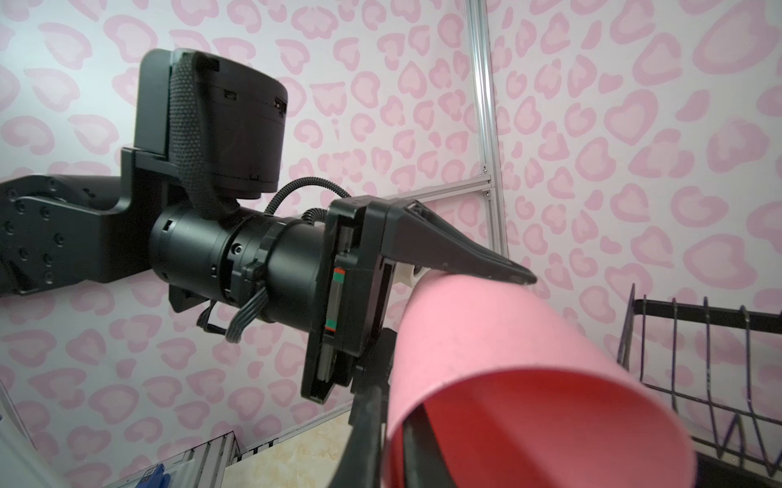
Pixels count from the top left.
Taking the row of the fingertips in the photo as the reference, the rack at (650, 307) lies above it.
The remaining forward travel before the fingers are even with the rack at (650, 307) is 0.19 metres.
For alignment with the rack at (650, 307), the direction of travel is right.
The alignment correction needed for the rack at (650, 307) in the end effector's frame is 0.29 metres right and 0.11 metres down.
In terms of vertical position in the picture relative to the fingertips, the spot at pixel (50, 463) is further down.
